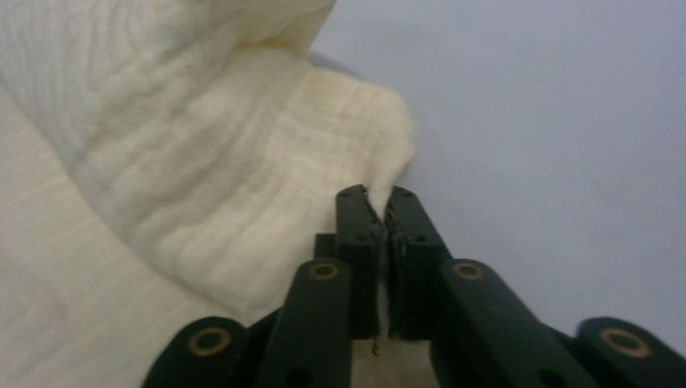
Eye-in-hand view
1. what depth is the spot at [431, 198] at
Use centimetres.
It's roughly 12.0 centimetres from the lens.
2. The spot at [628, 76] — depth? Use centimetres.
13.2 centimetres, roughly.
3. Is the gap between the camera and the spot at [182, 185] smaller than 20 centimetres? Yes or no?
Yes.
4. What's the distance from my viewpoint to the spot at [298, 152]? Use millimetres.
Around 115 millimetres.
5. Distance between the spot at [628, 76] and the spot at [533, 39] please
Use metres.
Roughly 0.037 metres in a straight line.
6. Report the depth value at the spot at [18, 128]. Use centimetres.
Roughly 12.9 centimetres.
